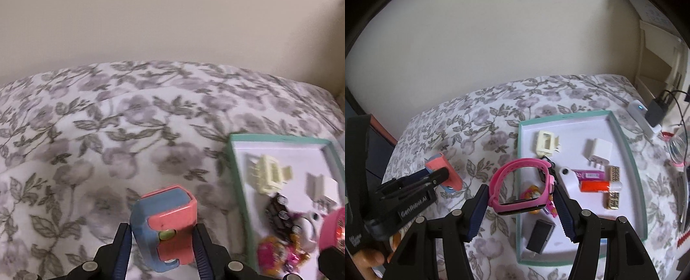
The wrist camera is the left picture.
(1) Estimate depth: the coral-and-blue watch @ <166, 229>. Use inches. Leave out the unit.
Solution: 4.2
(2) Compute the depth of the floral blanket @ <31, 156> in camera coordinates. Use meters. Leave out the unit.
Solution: 0.294
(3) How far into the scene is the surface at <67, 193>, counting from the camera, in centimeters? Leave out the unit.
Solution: 25.3
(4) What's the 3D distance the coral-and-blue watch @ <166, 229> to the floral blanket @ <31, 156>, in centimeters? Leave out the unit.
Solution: 31.4
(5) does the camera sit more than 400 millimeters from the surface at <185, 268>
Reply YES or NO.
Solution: NO.
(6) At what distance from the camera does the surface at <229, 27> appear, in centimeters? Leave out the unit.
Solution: 41.9
